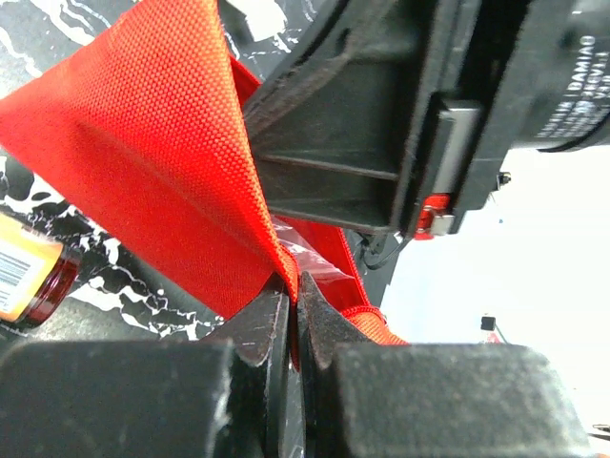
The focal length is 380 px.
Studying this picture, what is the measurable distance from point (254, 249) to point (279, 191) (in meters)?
0.029

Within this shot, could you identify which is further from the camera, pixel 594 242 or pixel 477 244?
pixel 594 242

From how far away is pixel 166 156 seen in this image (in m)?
0.099

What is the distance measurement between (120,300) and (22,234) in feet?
0.269

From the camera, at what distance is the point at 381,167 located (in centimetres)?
12.0

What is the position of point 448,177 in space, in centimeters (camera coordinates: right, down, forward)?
(4.6, -1.7, 11.5)

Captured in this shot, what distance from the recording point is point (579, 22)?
95mm

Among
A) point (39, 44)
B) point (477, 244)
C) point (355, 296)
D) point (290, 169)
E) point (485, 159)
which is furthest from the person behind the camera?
point (477, 244)

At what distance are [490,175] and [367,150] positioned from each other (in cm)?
3.8

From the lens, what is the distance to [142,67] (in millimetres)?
91

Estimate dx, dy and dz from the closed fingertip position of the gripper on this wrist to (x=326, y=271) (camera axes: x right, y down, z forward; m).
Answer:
(0.015, 0.000, 0.029)

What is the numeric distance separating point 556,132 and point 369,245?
34.1 centimetres

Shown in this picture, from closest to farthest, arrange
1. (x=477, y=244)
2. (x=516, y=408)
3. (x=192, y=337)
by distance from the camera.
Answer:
(x=516, y=408), (x=192, y=337), (x=477, y=244)

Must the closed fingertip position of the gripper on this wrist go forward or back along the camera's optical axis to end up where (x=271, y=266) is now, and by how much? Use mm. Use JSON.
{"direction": "back", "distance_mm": 30}

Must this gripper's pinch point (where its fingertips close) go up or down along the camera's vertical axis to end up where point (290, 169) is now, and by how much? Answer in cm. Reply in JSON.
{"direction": "up", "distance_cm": 4.0}

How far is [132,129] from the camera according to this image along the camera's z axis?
99 mm

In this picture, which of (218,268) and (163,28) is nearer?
(163,28)

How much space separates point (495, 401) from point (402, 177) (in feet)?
0.303

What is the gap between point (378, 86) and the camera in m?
0.107

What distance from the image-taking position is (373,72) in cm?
10.4

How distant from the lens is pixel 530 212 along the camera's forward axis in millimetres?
959

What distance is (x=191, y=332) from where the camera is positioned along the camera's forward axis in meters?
0.275

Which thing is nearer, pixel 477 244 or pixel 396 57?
pixel 396 57

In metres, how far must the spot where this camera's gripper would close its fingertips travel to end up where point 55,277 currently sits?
0.117

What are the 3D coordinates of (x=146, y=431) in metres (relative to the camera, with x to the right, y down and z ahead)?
(-0.012, 0.016, 0.029)

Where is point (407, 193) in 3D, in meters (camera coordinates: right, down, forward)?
(0.036, -0.012, 0.121)

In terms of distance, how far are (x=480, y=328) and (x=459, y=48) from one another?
793 millimetres
